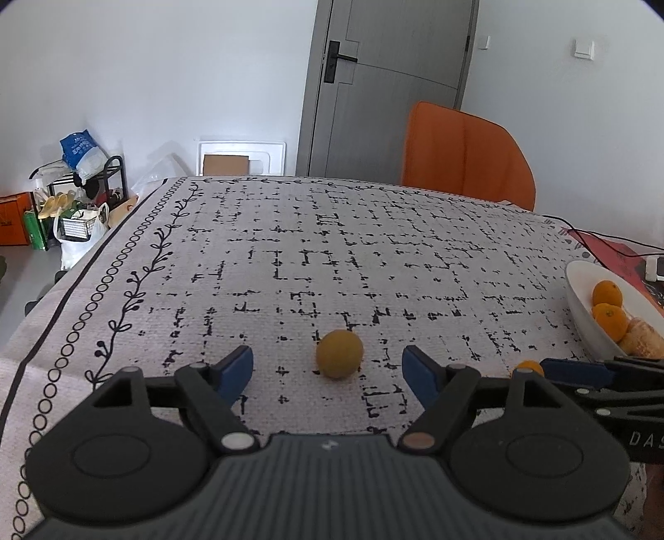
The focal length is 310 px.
Query: Tell me the distance from the camera to the surface at (479, 283). [inches]
Result: about 10.4 in
Query: Tell me the distance from the camera to the surface at (156, 62). [inches]
Result: about 43.4 in
Query: Tell me the distance from the camera to the surface at (255, 28). [inches]
Result: about 43.7 in
Query: Tell me the distance from the camera to the surface at (489, 320). [inches]
Result: about 8.9 in
Query: Tell me the distance from the camera to the surface at (172, 400). [inches]
Result: about 3.3 in
Query: Tell me the distance from the camera to the surface at (513, 254). [inches]
Result: about 13.1 in
Query: At what distance from the camera does the surface at (155, 262) appear, in inches?
Result: about 9.0 in
